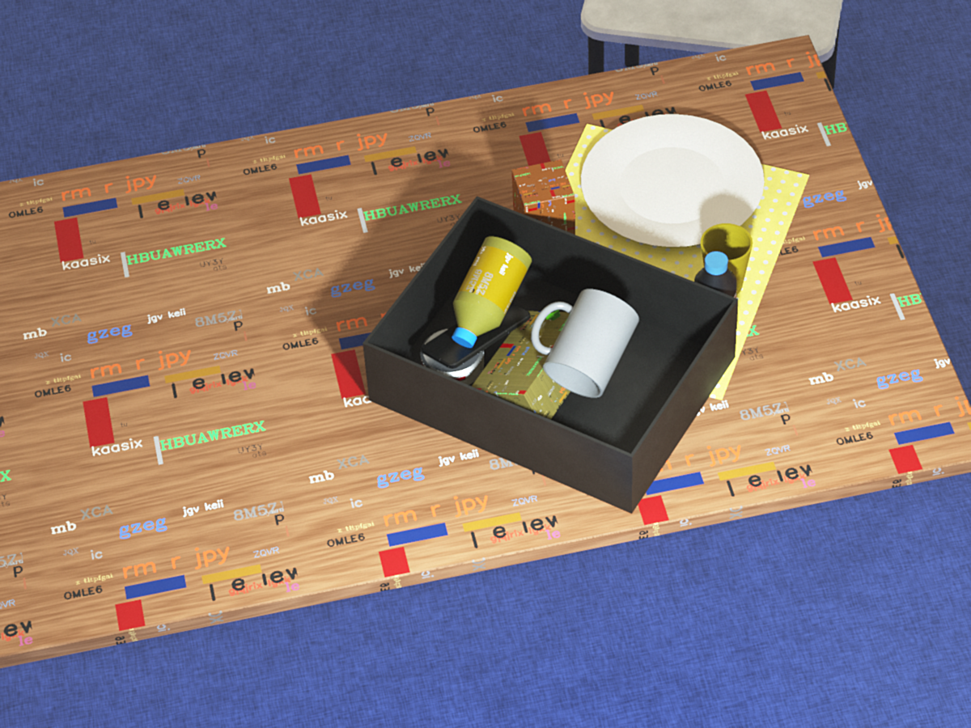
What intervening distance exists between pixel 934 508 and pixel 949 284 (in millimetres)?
506

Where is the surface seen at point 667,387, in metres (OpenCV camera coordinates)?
(0.244, 0.032, 3.596)

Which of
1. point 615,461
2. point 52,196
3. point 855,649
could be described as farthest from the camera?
point 855,649

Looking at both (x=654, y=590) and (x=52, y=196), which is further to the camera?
(x=654, y=590)

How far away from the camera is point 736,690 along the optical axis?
4.282m

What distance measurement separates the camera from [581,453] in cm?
342.9

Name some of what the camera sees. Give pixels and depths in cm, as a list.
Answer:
- mug (587,341): 345.1 cm

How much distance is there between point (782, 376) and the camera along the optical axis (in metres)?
3.608

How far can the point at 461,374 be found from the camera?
3.583 m

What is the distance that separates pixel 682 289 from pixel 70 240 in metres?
0.891

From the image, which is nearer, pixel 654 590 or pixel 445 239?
pixel 445 239

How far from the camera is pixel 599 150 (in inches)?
152.30

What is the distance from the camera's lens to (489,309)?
353.1 centimetres

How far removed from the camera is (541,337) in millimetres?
3553

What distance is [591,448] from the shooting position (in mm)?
3410

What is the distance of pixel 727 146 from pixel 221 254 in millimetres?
745

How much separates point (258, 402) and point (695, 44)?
1.321m

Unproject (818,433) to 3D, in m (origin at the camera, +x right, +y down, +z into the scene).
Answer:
(0.441, 0.092, 3.544)
